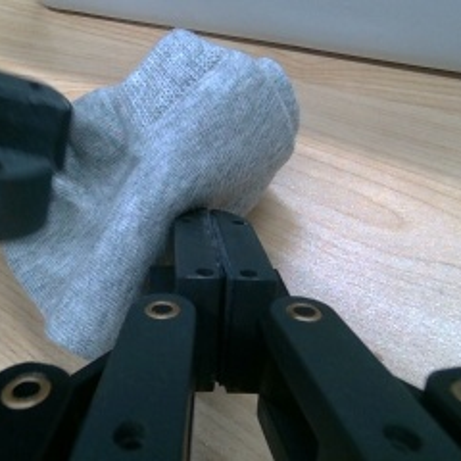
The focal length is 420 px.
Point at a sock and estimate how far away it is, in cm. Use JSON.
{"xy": [171, 164], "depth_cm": 8.2}
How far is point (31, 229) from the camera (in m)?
0.088
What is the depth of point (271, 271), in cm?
7.4
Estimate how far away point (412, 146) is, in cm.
13.3
